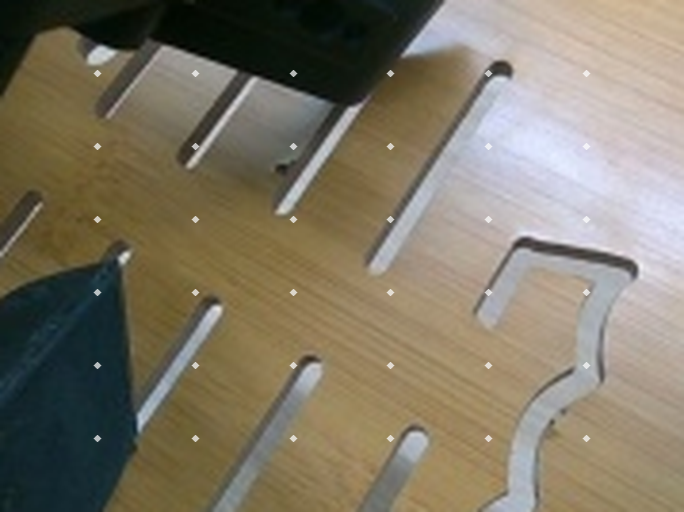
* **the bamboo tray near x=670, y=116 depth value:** 3.7 inches
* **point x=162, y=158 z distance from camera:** 4.1 inches
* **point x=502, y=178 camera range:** 3.8 inches
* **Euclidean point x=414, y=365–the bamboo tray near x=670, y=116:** 1.7 inches
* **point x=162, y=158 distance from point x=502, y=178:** 1.7 inches
